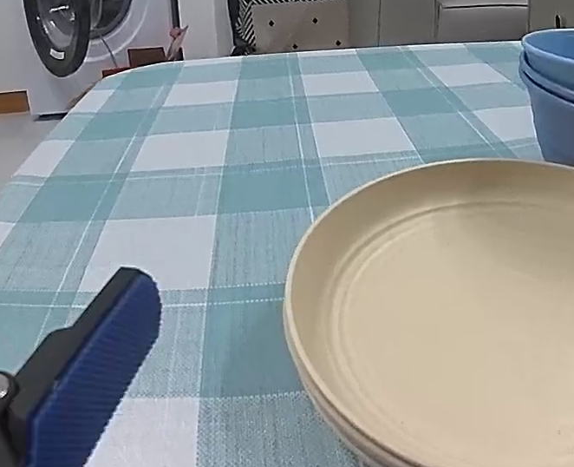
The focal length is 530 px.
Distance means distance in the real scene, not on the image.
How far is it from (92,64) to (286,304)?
69.50 inches

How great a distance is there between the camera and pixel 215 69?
63.9cm

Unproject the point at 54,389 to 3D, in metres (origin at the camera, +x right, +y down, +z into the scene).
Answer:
(-0.038, 0.027, 0.079)

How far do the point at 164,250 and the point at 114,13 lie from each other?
1593 mm

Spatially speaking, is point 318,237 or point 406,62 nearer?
point 318,237

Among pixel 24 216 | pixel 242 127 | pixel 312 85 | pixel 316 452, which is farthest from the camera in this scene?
pixel 312 85

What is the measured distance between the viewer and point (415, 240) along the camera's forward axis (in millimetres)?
261

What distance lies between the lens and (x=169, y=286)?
287 mm

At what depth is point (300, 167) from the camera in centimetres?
39.7

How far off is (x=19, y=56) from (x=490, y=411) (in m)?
1.986

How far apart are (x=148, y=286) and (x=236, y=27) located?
89.12 inches

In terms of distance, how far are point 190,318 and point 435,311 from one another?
119mm

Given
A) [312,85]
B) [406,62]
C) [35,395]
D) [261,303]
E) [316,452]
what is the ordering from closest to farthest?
[35,395], [316,452], [261,303], [312,85], [406,62]

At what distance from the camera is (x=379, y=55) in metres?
0.642

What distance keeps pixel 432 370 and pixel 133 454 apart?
12.4 centimetres

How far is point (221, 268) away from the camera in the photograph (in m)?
0.298

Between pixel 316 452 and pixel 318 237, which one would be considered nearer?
pixel 316 452

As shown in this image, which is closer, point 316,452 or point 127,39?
point 316,452

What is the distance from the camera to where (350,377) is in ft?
0.673

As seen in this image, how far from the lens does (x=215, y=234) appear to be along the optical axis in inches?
12.84

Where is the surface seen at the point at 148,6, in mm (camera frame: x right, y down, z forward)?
(-489, -730, 1633)

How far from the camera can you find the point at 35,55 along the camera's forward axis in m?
1.692

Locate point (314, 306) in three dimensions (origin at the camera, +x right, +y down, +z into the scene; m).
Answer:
(0.011, 0.030, 0.219)
